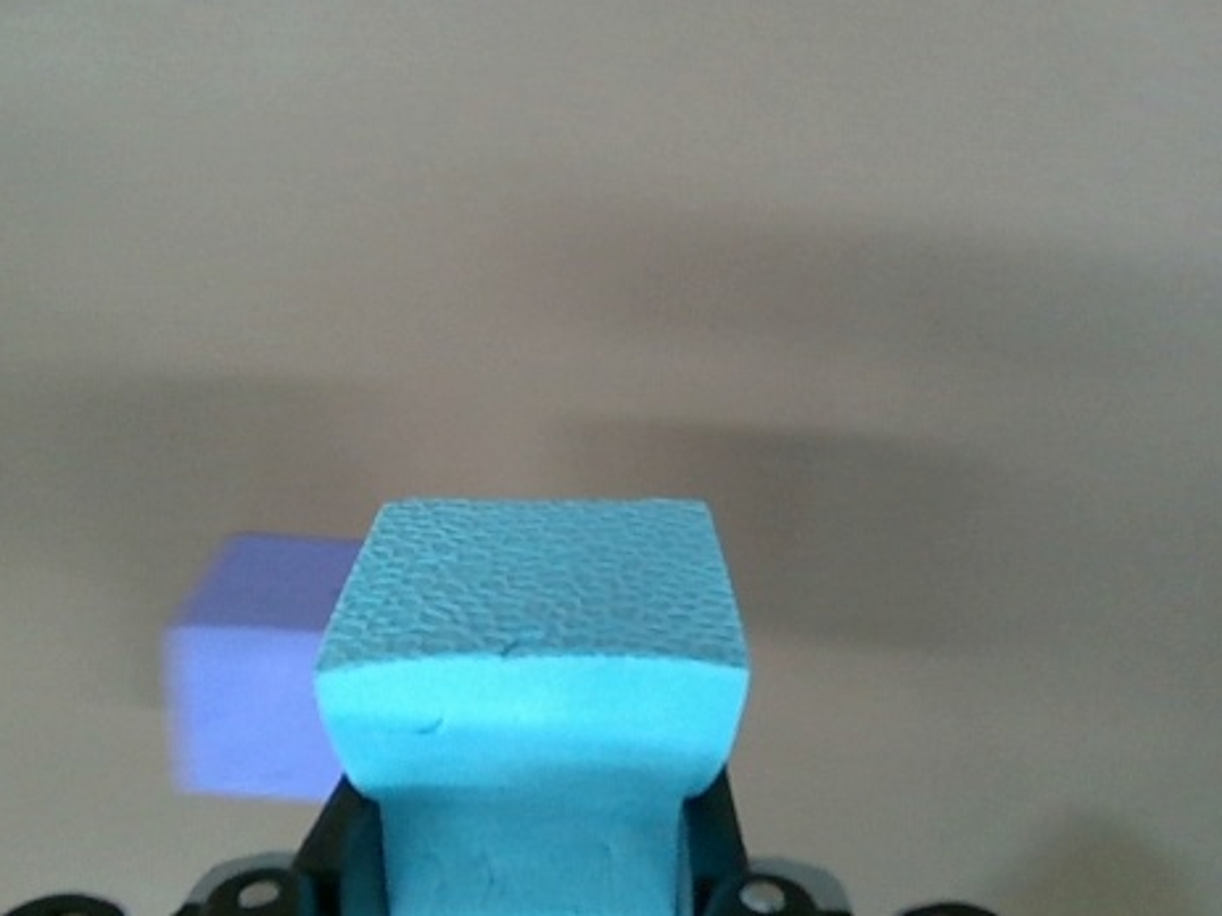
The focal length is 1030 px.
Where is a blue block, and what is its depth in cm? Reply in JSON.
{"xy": [244, 640], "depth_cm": 29.0}
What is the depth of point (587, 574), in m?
0.163
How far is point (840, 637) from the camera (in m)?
0.364
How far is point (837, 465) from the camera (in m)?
0.340
